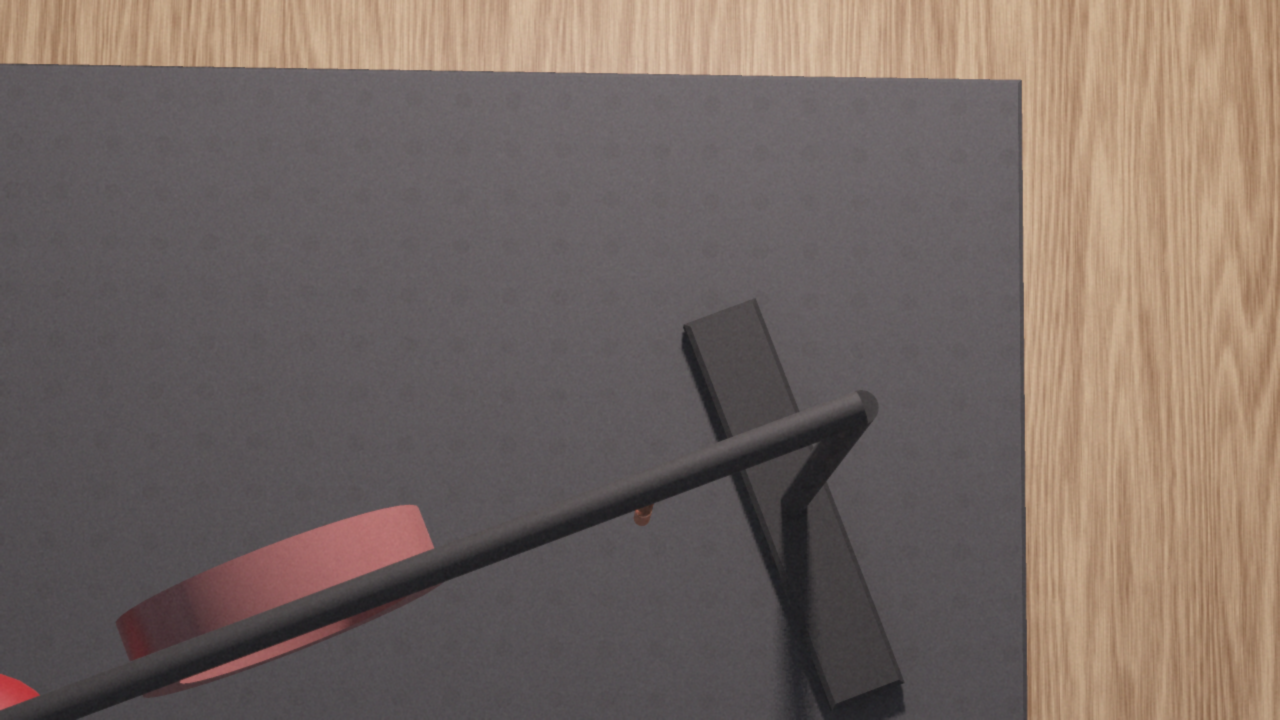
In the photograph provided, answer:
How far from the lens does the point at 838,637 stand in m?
1.137

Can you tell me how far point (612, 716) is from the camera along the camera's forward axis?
3.749 ft

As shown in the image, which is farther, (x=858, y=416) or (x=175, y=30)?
(x=175, y=30)

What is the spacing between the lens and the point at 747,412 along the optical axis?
1.150m

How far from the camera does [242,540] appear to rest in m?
1.150

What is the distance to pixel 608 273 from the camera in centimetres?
116.9

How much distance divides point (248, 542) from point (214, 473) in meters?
0.030

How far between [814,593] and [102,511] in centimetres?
27.8

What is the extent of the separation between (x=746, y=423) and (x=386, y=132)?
18.4 centimetres

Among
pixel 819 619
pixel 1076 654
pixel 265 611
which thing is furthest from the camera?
pixel 1076 654

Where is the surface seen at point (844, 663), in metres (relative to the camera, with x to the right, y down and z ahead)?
(0.078, 0.116, 1.136)

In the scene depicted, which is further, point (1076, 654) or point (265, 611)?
point (1076, 654)

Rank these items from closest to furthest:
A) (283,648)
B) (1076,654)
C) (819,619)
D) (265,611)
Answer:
(265,611) < (283,648) < (819,619) < (1076,654)

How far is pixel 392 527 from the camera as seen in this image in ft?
2.952

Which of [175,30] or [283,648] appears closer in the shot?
[283,648]

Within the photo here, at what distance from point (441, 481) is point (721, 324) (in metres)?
0.125

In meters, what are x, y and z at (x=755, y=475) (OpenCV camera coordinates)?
(0.045, 0.045, 1.146)

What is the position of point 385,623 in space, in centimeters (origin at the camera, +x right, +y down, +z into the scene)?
(-9.8, 10.2, 114.6)

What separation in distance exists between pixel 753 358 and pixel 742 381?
1.0 cm

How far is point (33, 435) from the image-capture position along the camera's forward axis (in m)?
1.154

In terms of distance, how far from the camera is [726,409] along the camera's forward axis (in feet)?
3.772

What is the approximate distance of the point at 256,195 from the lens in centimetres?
117.0

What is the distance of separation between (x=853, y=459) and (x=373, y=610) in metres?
0.270
